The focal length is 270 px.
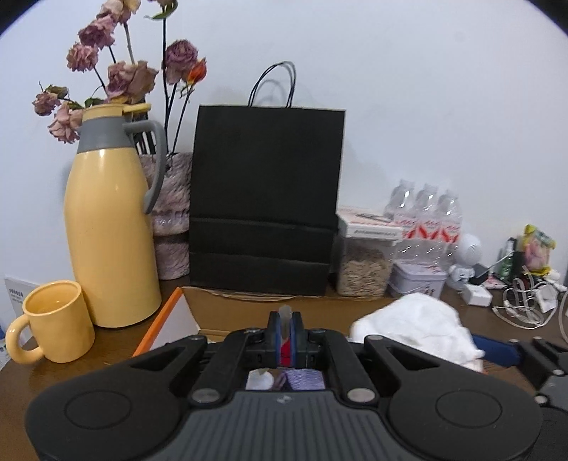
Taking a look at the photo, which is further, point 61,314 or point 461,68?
point 461,68

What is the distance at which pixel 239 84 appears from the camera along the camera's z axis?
45.2 cm

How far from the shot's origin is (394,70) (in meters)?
0.433

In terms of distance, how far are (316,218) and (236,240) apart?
14.1cm

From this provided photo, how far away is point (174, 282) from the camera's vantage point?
1.555 feet

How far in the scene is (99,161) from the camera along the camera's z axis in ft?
0.856

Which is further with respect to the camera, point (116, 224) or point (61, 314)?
point (116, 224)

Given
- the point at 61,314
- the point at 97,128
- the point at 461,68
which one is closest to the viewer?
the point at 61,314

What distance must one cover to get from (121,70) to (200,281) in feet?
1.291

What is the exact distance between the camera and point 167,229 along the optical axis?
433 millimetres

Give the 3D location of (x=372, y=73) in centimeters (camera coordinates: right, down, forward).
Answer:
(18.5, -38.7, 43.9)

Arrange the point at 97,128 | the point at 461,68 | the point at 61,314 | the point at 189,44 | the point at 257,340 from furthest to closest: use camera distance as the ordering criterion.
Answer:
the point at 461,68
the point at 189,44
the point at 97,128
the point at 61,314
the point at 257,340

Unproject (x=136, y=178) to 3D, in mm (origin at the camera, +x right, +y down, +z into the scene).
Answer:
(-200, -103, 303)

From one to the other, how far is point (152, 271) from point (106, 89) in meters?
0.300

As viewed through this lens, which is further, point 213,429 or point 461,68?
point 461,68

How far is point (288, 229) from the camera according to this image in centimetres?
44.4

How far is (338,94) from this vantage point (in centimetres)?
46.1

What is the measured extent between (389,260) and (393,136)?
0.269 metres

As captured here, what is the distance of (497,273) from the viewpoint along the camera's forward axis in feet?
1.880

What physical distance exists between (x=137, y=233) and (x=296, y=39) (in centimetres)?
49.0

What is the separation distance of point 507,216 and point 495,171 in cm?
13.8

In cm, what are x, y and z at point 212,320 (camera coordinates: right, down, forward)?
(-9.6, 8.6, 33.6)

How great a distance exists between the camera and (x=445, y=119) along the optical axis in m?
0.465
